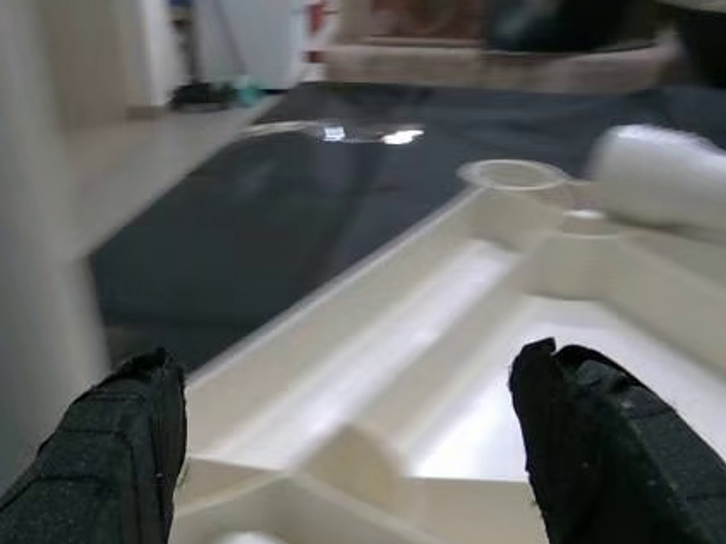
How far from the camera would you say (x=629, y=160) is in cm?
33.3

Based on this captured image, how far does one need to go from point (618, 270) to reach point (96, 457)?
285 mm

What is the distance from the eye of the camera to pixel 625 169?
1.098 ft

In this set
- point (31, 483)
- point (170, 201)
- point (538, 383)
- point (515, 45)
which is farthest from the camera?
point (515, 45)

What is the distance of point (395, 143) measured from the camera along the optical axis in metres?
0.540

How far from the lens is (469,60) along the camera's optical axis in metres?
1.033

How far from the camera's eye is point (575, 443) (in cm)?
8.6

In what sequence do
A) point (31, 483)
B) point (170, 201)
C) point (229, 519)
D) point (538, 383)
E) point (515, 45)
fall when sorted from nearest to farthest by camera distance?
point (31, 483)
point (538, 383)
point (229, 519)
point (170, 201)
point (515, 45)

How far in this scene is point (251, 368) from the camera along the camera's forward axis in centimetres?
23.2

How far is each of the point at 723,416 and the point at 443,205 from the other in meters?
0.209

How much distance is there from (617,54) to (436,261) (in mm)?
833

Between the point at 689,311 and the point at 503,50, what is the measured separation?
0.806m

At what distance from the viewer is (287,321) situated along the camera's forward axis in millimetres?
254

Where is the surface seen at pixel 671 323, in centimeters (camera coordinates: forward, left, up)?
(28.8, -12.1, -2.1)

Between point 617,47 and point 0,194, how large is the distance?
3.576ft

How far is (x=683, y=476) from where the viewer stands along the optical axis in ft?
0.231

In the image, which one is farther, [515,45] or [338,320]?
[515,45]

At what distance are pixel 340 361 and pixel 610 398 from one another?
0.610 feet

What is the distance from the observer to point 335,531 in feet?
0.541

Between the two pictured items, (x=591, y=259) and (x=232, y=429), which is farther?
(x=591, y=259)

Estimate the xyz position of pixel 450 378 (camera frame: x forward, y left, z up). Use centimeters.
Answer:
(25.7, -3.1, -3.9)

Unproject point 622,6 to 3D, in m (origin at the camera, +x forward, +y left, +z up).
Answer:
(1.063, -0.370, 0.383)
